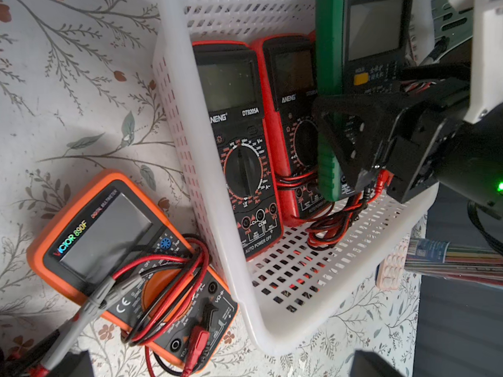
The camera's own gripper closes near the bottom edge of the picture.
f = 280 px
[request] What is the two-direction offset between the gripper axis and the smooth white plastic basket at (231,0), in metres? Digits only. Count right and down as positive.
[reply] (0.010, -0.125)
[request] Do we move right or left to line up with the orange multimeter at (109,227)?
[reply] left
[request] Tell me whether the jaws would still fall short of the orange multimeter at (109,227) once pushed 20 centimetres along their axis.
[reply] No
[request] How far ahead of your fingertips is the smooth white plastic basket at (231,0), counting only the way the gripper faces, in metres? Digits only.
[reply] 0.191
